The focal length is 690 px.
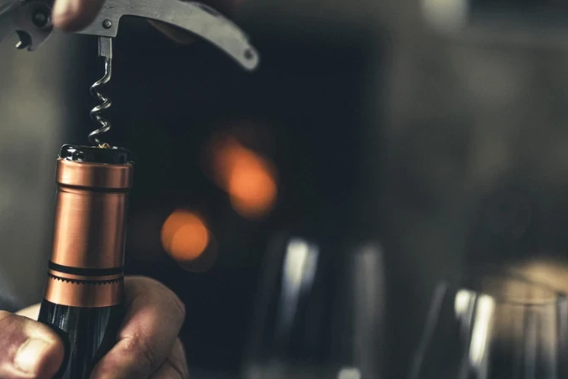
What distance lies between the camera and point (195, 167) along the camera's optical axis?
1845mm

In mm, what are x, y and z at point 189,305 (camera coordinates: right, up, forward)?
(-257, -314, 1861)

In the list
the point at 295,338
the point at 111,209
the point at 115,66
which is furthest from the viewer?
the point at 115,66

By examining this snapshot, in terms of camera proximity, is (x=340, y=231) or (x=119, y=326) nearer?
(x=119, y=326)

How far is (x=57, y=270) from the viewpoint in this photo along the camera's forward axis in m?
0.31

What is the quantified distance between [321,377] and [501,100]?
136 cm

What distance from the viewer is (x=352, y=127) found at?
1.81m

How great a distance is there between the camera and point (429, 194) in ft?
6.03

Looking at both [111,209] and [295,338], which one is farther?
[295,338]

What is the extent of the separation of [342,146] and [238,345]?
62 centimetres

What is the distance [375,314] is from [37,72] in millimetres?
1325

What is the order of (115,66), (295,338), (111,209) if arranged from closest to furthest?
(111,209)
(295,338)
(115,66)

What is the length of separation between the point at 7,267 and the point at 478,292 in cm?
162

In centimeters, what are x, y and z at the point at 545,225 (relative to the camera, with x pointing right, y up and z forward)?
(70, -10, 186)

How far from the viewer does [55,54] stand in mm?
1698

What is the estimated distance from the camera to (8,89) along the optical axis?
5.56 ft

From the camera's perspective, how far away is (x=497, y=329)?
0.40 metres

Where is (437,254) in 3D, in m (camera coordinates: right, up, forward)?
(0.41, -0.17, 1.86)

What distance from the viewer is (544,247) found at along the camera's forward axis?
1862 millimetres

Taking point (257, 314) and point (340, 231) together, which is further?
point (340, 231)

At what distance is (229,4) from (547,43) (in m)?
1.57

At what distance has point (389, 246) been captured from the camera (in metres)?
1.84

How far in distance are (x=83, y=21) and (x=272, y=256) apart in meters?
0.45
